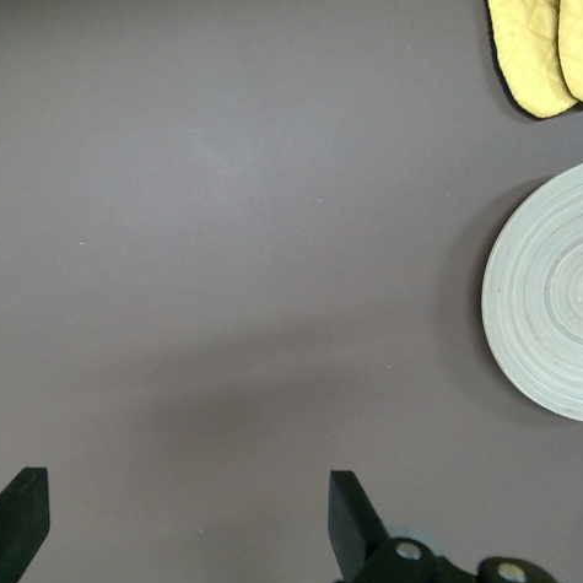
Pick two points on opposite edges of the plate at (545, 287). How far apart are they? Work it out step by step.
True size ≈ 25.7 cm
Opposite edges: (545, 183), (545, 406)
Size in the image = 406 − 183 = 223 px
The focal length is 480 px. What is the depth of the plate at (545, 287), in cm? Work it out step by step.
Depth = focal length × true size / size in the image = 480 × 25.7 / 223 = 55.3 cm
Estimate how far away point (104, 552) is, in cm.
60.8
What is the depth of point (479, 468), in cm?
58.0
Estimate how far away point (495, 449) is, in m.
0.576
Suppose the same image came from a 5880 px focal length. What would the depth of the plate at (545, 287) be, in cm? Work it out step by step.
Depth = focal length × true size / size in the image = 5880 × 25.7 / 223 = 677.7 cm
